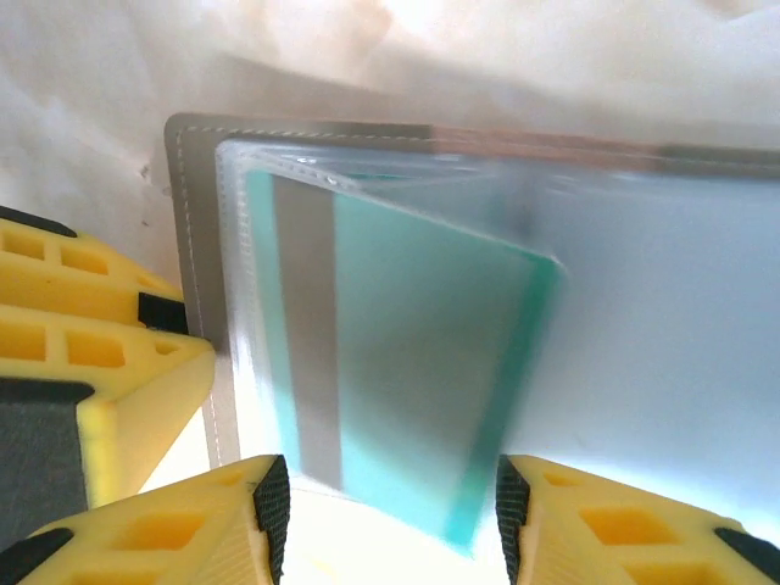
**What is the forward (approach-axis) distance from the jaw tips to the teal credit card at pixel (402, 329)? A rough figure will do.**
about 1 inch

